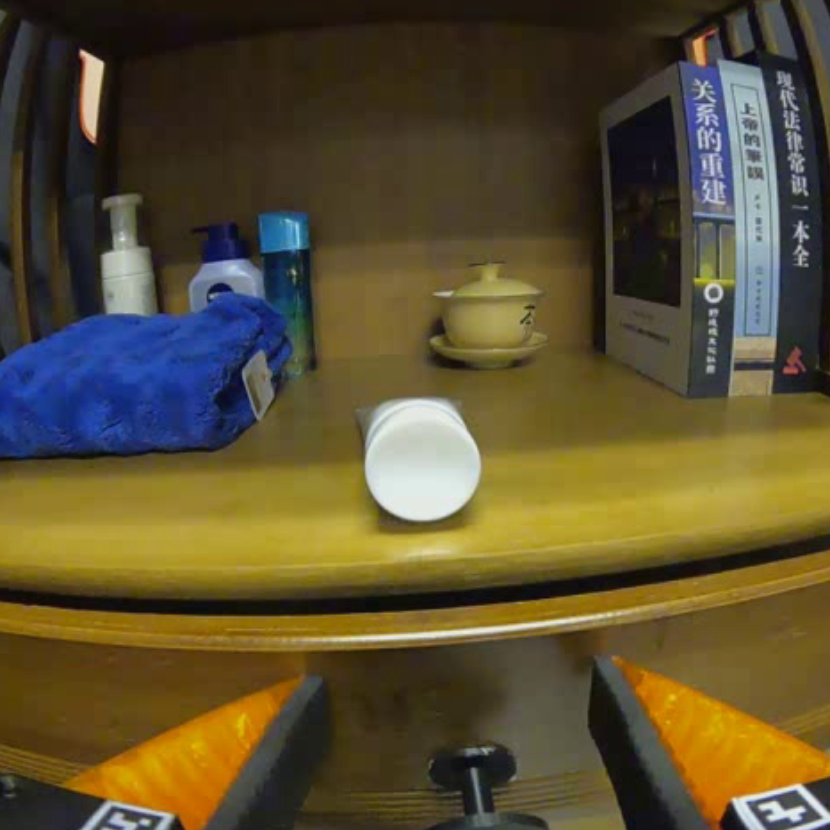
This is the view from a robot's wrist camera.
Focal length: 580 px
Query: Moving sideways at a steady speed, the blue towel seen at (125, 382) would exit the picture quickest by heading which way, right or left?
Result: left
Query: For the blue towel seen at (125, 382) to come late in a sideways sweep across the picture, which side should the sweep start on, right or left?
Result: right
